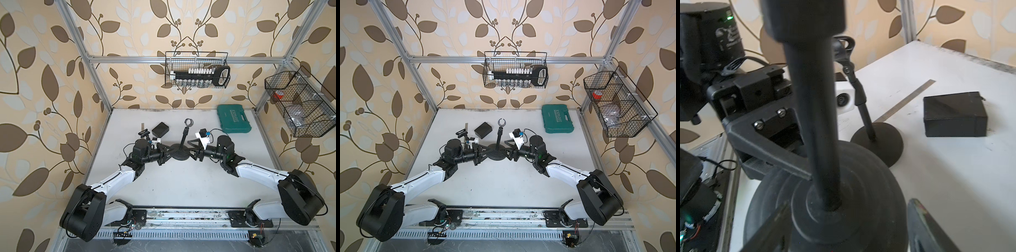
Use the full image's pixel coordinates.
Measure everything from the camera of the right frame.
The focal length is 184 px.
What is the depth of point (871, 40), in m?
0.717
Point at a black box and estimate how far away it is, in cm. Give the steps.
Location: (954, 114)
Edges: (955, 93), (955, 137)
Size in the image = 137 - 93 = 44 px
True size ≈ 8.0 cm
Distance = focal length × true size / size in the image = 184 × 8.0 / 44 = 33.5 cm
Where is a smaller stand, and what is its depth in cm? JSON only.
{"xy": [880, 144], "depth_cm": 37.6}
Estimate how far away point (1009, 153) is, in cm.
29.4
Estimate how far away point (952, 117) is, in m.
0.330
